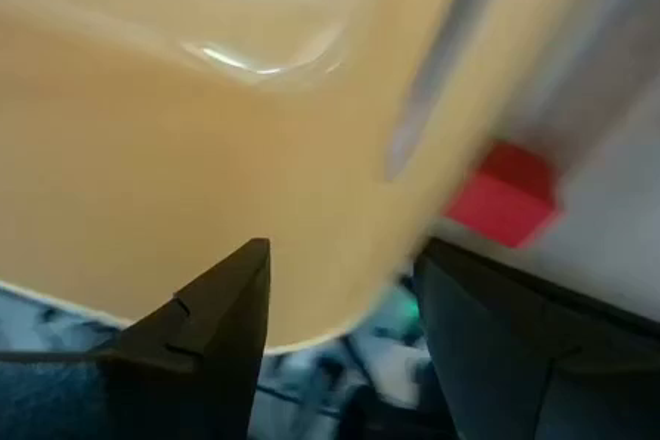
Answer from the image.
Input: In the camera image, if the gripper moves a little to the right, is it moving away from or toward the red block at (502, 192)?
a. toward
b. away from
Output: a
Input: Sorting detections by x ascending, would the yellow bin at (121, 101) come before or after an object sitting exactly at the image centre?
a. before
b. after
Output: a
